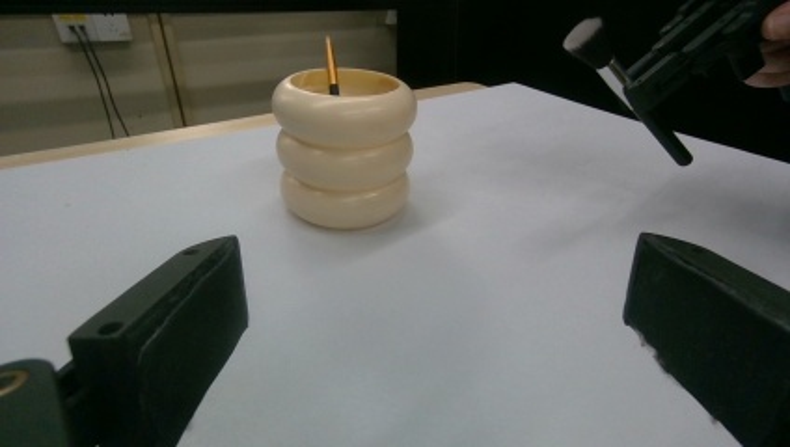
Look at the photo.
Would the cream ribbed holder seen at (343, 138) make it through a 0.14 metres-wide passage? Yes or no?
yes

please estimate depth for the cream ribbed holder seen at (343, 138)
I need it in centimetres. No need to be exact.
26 centimetres

